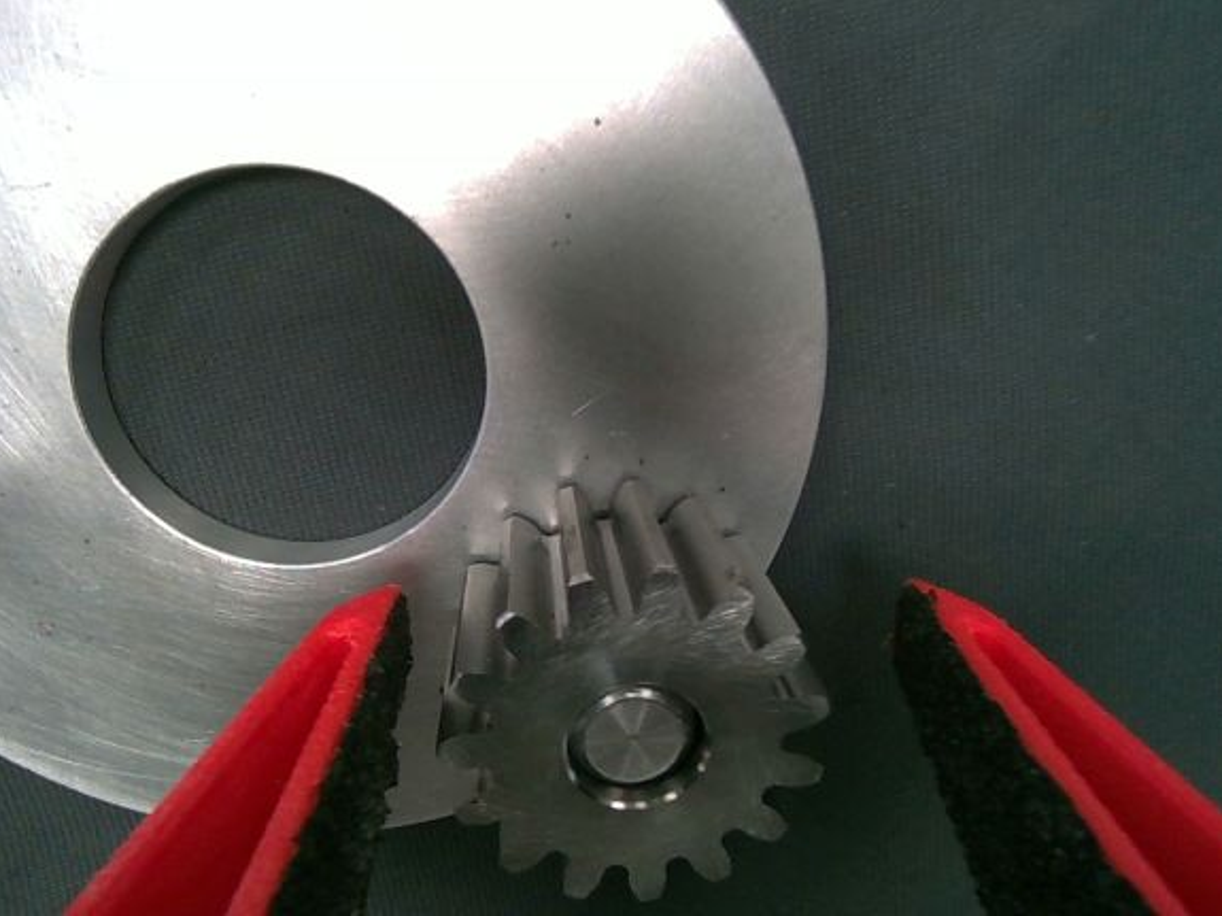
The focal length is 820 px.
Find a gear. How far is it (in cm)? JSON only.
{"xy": [630, 687], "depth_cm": 8.5}
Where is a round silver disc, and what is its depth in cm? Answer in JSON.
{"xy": [536, 81], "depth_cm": 9.3}
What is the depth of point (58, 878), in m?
0.122
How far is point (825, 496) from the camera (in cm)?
11.6
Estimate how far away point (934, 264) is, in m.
0.109
